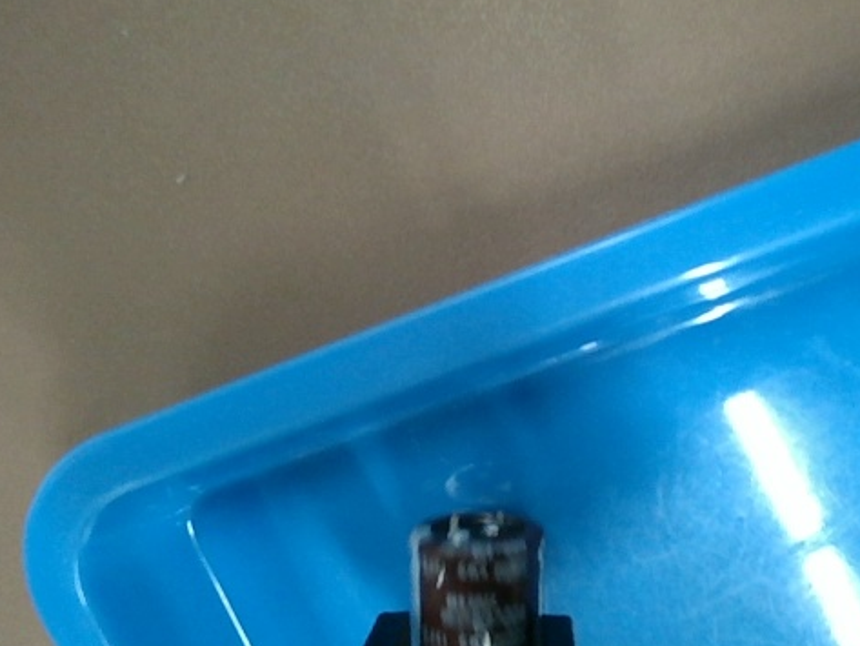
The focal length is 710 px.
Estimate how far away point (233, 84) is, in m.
0.16
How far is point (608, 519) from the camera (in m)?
0.17
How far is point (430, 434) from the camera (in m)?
0.17
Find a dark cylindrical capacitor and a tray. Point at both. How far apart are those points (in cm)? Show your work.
Dark cylindrical capacitor: at (477, 561), depth ≈ 13.4 cm
Tray: at (784, 412), depth ≈ 16.0 cm
Gap in the image plane ≈ 7.4 cm
Depth gap = 16.0 - 13.4 = 2.6 cm
Total distance = √(gap in the image plane² + depth gap²) = √(7.4² + 2.6²) = 7.8 cm
